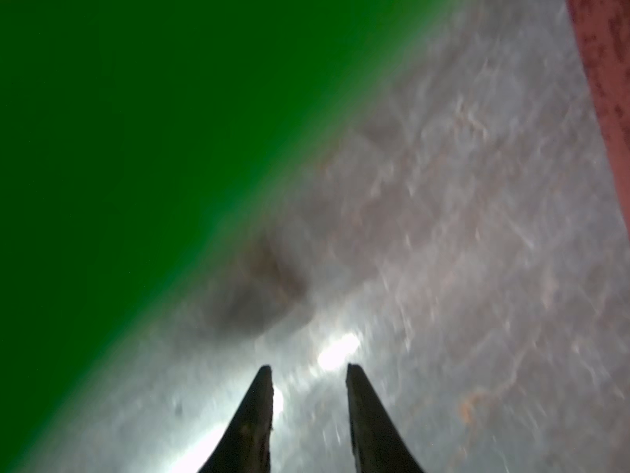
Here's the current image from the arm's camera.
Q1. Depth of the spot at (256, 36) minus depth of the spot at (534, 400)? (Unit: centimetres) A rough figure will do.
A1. -6

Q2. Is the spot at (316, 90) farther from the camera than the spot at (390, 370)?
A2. no

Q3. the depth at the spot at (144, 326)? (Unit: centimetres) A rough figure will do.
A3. 10

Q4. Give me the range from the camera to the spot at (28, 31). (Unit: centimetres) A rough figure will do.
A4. 8

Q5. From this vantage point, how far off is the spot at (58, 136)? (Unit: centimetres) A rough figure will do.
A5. 9

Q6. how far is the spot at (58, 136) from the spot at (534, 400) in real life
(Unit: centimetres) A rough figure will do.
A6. 26

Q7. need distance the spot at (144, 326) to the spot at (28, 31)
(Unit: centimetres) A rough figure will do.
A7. 10

